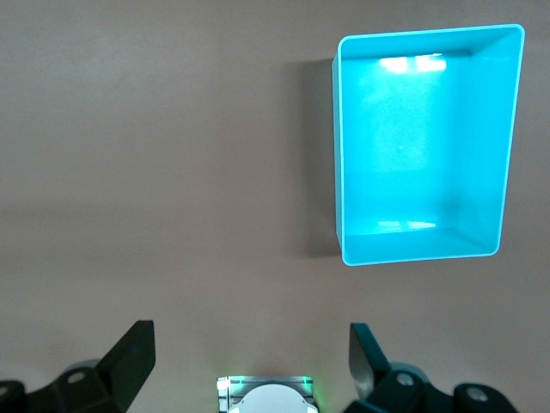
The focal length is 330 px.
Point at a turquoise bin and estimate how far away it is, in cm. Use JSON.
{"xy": [424, 99], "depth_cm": 54.2}
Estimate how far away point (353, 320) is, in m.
0.65
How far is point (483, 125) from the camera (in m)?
0.51
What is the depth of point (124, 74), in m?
0.52
